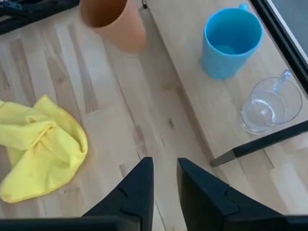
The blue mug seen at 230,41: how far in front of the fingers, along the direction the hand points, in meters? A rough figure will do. about 0.36 meters
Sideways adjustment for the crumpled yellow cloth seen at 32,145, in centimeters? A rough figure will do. 24 centimeters left
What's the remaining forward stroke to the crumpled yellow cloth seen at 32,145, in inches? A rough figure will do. about 13 inches
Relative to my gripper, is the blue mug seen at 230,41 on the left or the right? right
